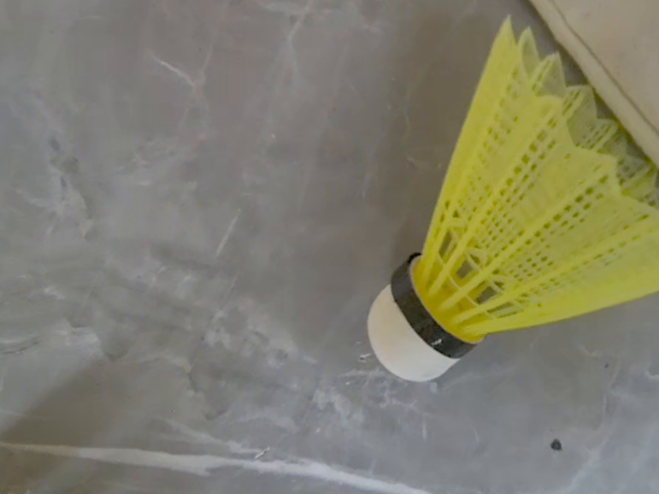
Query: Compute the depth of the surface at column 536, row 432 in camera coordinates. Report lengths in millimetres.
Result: Approximately 145 mm.
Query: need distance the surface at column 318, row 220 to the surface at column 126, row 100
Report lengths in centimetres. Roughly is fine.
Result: Looks like 8 cm.
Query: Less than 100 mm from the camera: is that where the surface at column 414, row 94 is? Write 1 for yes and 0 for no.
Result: 0
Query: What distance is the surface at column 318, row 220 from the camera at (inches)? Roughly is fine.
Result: Roughly 7 in from the viewpoint.
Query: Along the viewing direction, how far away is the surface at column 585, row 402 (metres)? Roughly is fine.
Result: It's roughly 0.14 m from the lens.
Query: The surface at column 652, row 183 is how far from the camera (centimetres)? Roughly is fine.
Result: It's roughly 14 cm from the lens.
